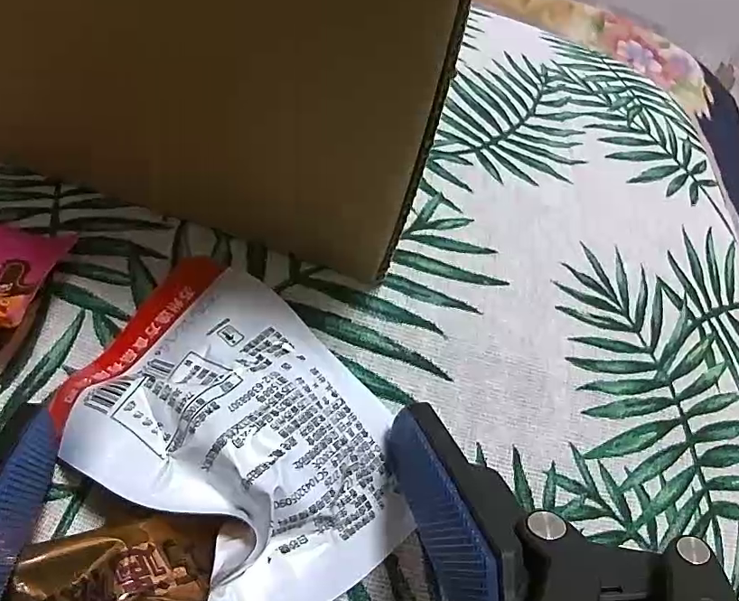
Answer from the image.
Give an estimate of the distance between point (101, 423) and point (247, 424). I need it in metres. Roughly is fine. Just the number.
Answer: 0.03
How much distance separates the camera from point (406, 18)? I need it in metres. Roughly is fine. Just the number.
Answer: 0.09
From the camera's point of view, which is nearer: point (144, 486) or point (158, 299)?
Answer: point (144, 486)
Tell me which of point (330, 316) and point (247, 424) is more distant from the lens.
Answer: point (330, 316)
